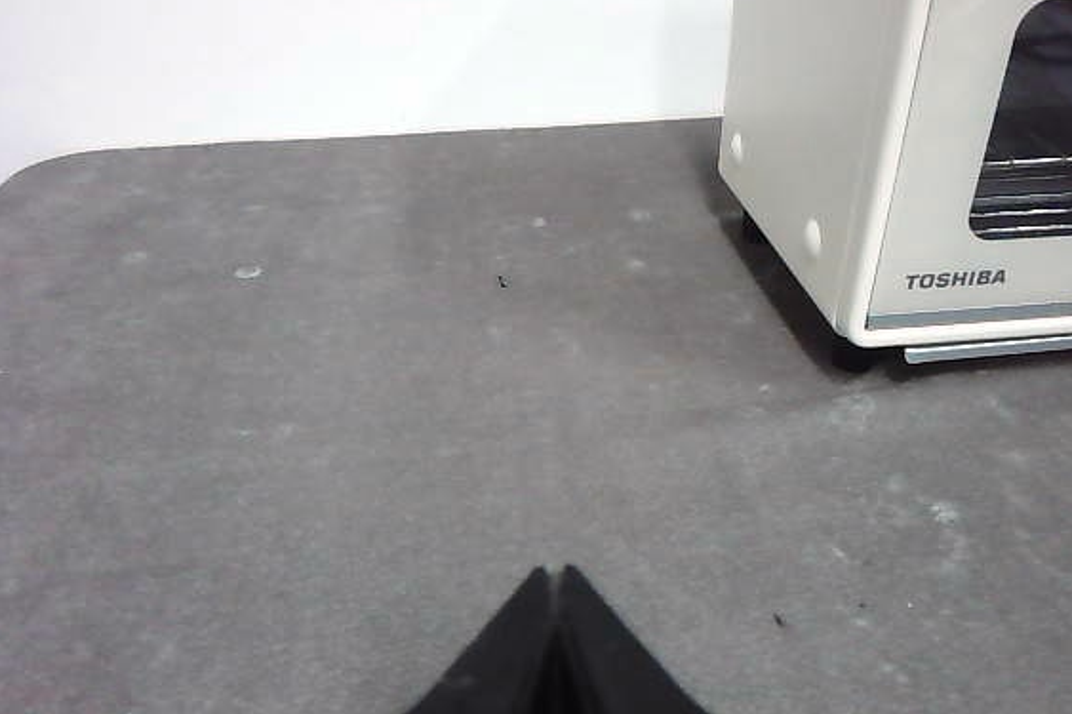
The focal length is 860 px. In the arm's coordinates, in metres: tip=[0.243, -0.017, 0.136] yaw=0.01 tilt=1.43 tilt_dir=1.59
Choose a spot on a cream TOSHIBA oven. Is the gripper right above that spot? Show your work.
Cream TOSHIBA oven: at (937, 138)
Where the gripper would land: below the picture
Gap right in the picture ≈ 0.136 m
Gap up in the picture ≈ 0.223 m
Picture right, in the arm's axes = (cos(yaw), sin(yaw)) = (cos(0.01), sin(0.01)) = (1.000, 0.010)
Picture up, in the arm's axes = (-sin(yaw), cos(yaw)) = (-0.010, 1.000)
Move = gap right × picture right + gap up × picture up = 0.136 × (1.000, 0.010) + 0.223 × (-0.010, 1.000) = (0.134, 0.224) m
Goal = tip + move = (0.243, -0.017) + (0.134, 0.224) = (0.377, 0.207) m
Length of the move = √(0.134² + 0.224²) = 0.261 m
Lined up (within 0.02 m)? 0.261 ≥ 0.02, so no
